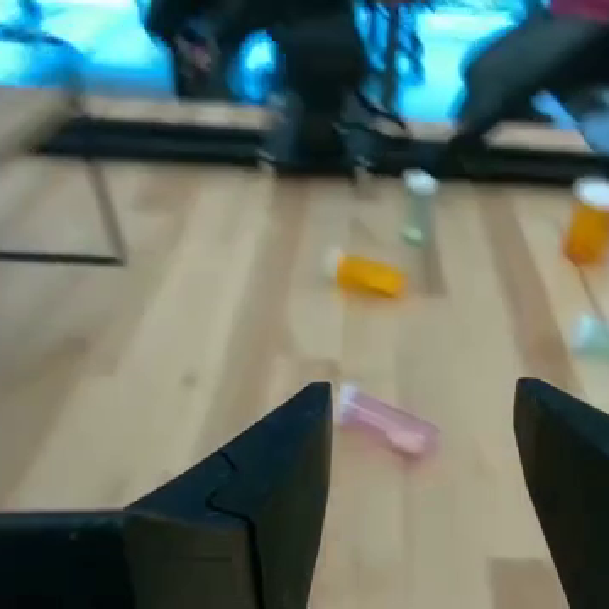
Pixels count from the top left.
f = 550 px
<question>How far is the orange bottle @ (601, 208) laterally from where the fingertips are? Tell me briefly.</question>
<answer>Maybe 7.7 in to the right.</answer>
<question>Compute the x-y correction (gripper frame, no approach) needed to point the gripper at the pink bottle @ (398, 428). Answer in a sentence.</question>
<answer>You'd move 0.2 in to the right and 5.5 in down.</answer>
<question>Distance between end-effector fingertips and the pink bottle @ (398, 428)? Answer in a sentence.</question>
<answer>The gap is 10.1 in.</answer>
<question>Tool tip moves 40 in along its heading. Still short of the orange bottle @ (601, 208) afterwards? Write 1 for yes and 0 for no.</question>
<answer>0</answer>
